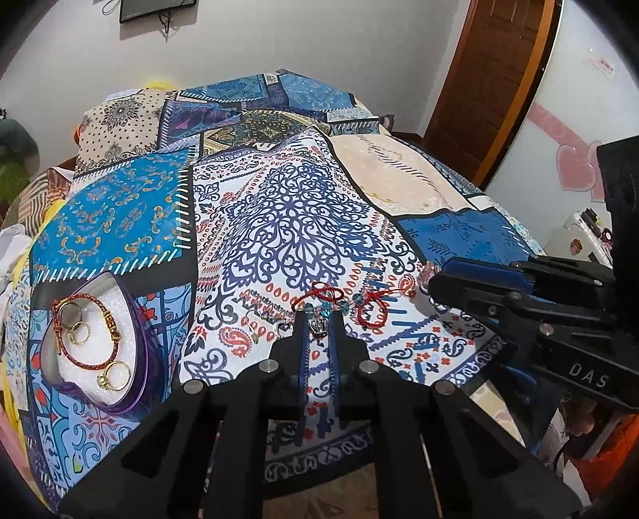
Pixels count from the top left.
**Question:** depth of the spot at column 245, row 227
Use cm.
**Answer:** The spot at column 245, row 227 sits about 16.1 centimeters away.

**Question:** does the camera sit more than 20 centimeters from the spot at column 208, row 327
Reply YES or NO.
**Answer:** NO.

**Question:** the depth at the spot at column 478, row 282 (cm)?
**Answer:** I'd estimate 10.4 centimeters.

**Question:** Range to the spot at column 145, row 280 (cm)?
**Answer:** I'd estimate 16.3 centimeters.

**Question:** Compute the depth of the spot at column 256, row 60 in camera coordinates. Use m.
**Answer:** 1.007 meters from the camera.

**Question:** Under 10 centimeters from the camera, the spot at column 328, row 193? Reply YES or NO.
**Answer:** NO.

